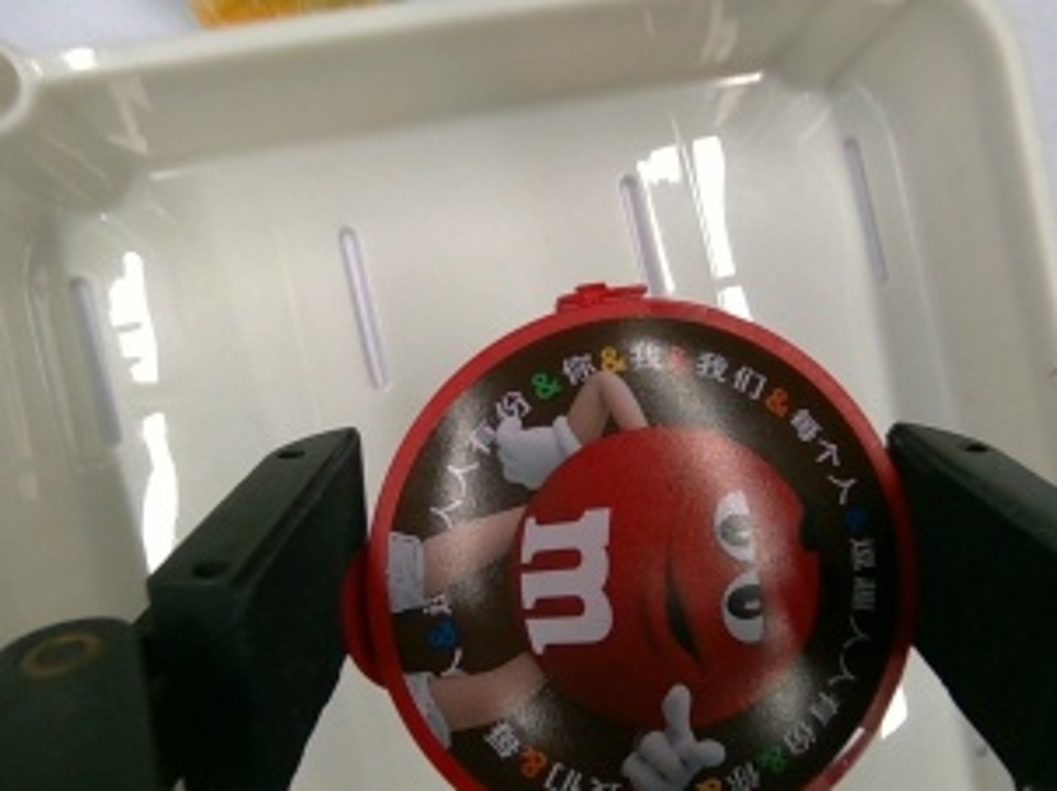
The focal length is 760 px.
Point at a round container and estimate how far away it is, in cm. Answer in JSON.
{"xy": [635, 568], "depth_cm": 8.2}
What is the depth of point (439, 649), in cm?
8.3
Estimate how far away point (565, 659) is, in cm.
8.3
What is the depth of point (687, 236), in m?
0.18
